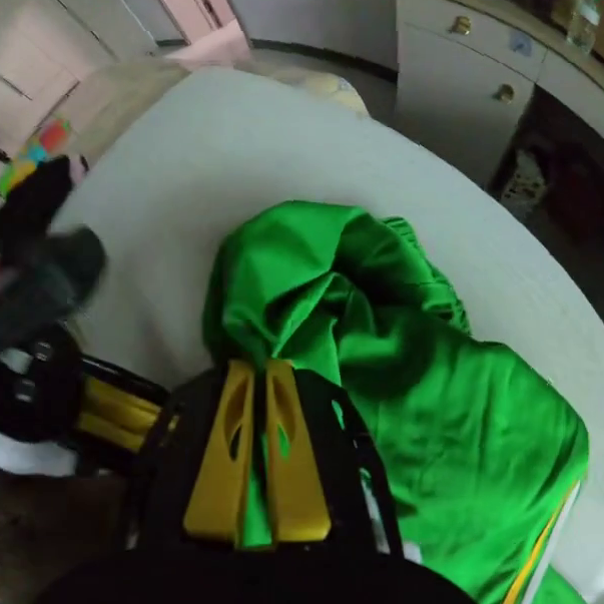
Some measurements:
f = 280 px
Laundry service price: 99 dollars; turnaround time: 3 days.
Range to the surface at <494, 324>? Tell me briefly.
=> Depth: 19.8 centimeters.
So which is further, the white table at pixel <259, 161> or the surface at <343, 494>? Tell me briefly.
=> The farther one is the white table at pixel <259, 161>.
depth of the surface at <329, 185>
Tell me briefly.
=> The depth is 26.2 centimeters.
Distance of the surface at <295, 509> from the lens? Tell me briefly.
=> 5.4 centimeters.
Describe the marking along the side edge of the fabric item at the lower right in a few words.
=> Yellow and white stripes
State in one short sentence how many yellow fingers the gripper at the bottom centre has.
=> The gripper has two yellow fingers.
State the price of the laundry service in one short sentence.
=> The laundry service costs 99 dollars.
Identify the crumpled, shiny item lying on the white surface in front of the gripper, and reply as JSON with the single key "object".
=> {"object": "green garment"}
